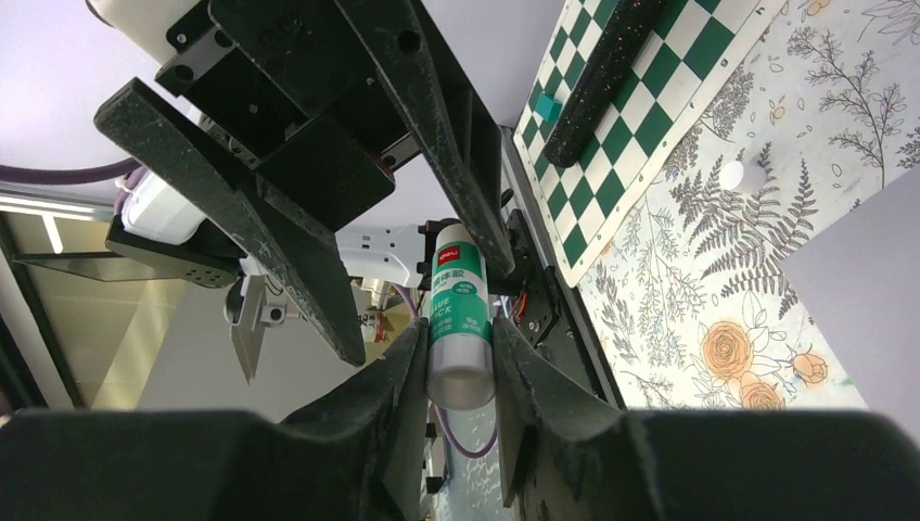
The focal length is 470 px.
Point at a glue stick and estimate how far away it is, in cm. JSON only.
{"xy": [461, 380], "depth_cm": 12.3}
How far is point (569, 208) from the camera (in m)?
0.532
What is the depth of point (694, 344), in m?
0.343
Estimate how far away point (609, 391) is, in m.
0.431
